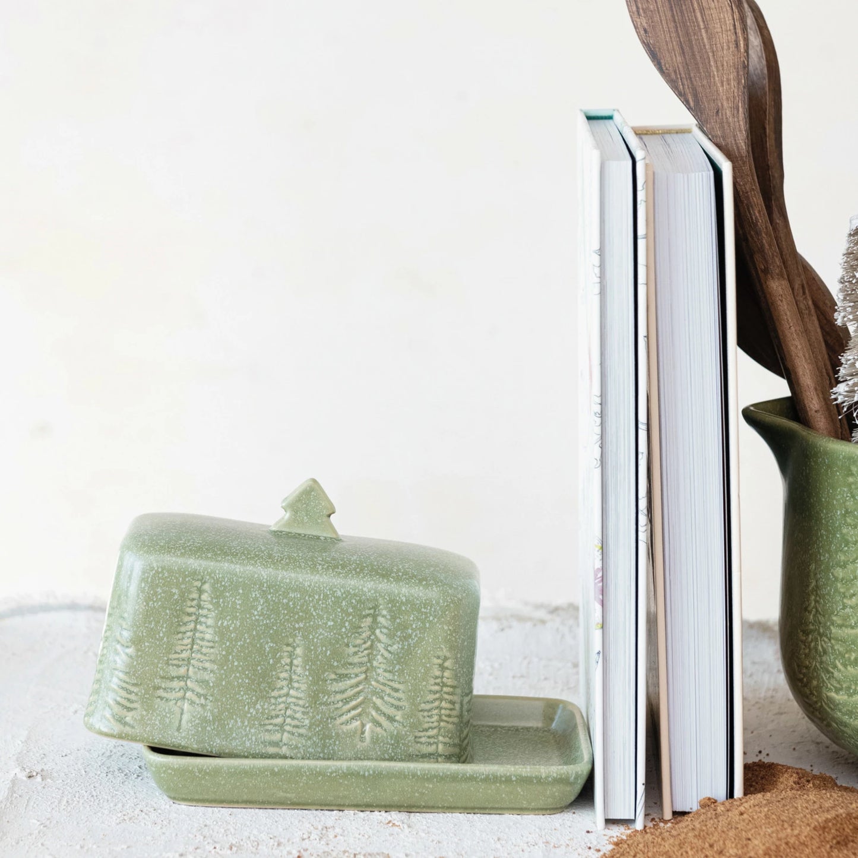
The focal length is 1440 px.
Is the white book cover at (594,455) more distant from the camera than 48 inches? Return a boolean. false
depth from camera for the butter dish tray at (483,784)
In inches, please. Number only. 20.6
How far is the butter dish lid at (287,642) from where the picture was taken? In inches, please. Number only. 20.6
